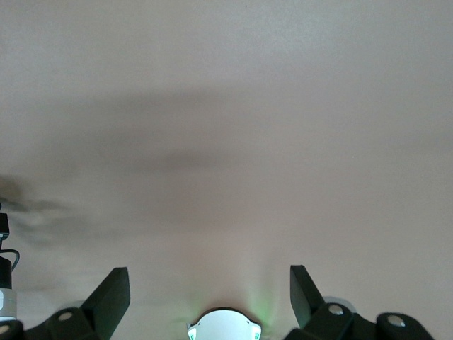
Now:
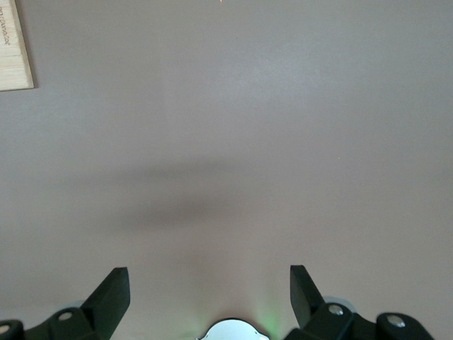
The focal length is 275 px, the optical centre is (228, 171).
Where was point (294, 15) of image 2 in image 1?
out of view
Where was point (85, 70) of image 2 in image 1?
[52, 37]
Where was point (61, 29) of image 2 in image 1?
out of view
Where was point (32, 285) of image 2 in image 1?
[15, 271]
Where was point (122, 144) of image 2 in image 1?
[104, 130]
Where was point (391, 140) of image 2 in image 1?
[414, 138]
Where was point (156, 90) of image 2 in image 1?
[142, 67]
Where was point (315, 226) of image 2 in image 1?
[317, 224]
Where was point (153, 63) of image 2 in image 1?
[139, 32]
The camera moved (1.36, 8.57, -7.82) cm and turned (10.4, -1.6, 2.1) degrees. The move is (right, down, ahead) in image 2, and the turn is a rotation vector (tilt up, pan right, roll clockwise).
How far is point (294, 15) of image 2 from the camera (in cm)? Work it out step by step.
Same point in image 1: out of view, so can't triangulate
Depth ≈ 54.3 cm
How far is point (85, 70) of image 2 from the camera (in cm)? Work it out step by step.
Same point in image 1: (52, 37)
Lens distortion: small
Without the rotation = (52, 37) rotated by (-10.4, 1.6, -2.1) degrees = (70, 102)
Parallax in y = 102 - 70 = 32 px
Pixels from centre = 102 - 171 = -69 px
Depth = (focal length * move down - pixels from centre * move ahead) / parallax = (275 * 8.57 - (-69) * (-7.82)) / 32 = (2356.75 - 539.58) / 32 = 1817.17 / 32 = 56.8 cm
